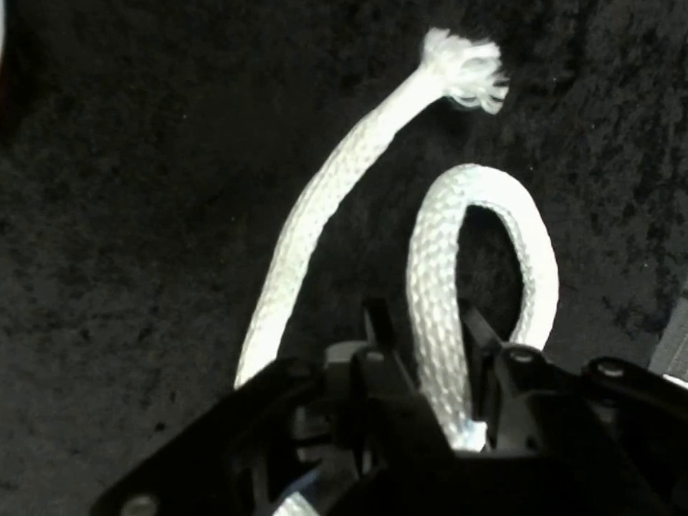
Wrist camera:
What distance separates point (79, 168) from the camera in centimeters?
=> 17.9 centimetres.
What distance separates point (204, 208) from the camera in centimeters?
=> 19.4 centimetres.
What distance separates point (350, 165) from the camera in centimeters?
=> 19.9 centimetres.
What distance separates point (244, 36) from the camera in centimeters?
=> 18.4 centimetres.
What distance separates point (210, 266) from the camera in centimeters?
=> 19.9 centimetres.
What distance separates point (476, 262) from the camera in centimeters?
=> 22.8 centimetres.
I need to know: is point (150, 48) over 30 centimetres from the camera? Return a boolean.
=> False
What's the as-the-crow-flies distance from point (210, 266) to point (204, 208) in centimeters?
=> 2.3 centimetres.
